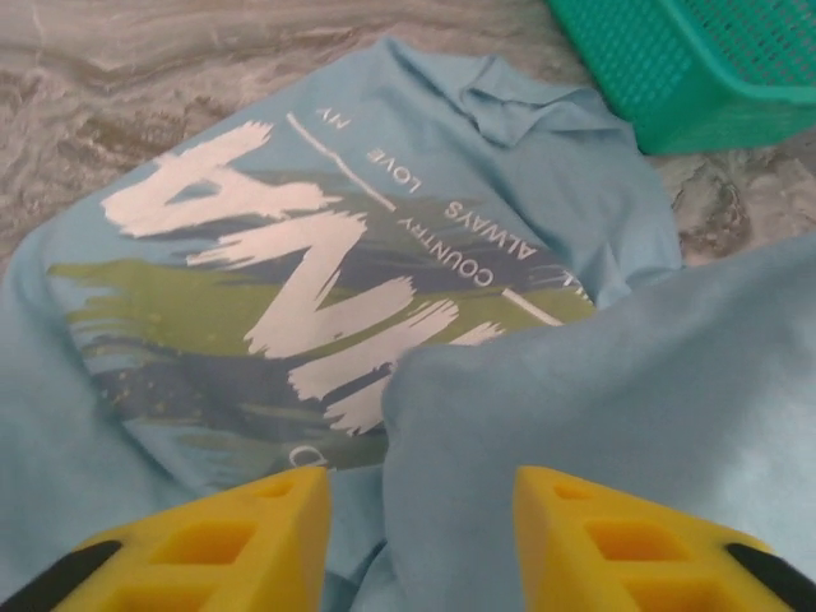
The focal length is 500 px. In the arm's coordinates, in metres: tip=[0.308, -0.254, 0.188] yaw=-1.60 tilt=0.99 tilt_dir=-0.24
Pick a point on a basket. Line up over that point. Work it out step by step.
Basket: pixel (689, 64)
Spot straight below the gripper: (314, 548)
Gap right in the picture ≈ 0.233 m
Gap up in the picture ≈ 0.326 m
Picture right, in the arm's axes = (cos(yaw), sin(yaw)) = (cos(-1.60), sin(-1.60)) = (-0.029, -1.000)
Picture up, in the arm's axes = (-sin(yaw), cos(yaw)) = (1.000, -0.029)
Move = gap right × picture right + gap up × picture up = 0.233 × (-0.029, -1.000) + 0.326 × (1.000, -0.029) = (0.319, -0.242) m
New position = tip + move = (0.308, -0.254) + (0.319, -0.242) = (0.627, -0.496) m
Distance to move = √(0.319² + (-0.242)²) = 0.400 m
Lined up before the move (within 0.02 m)? 0.400 ≥ 0.02, so no
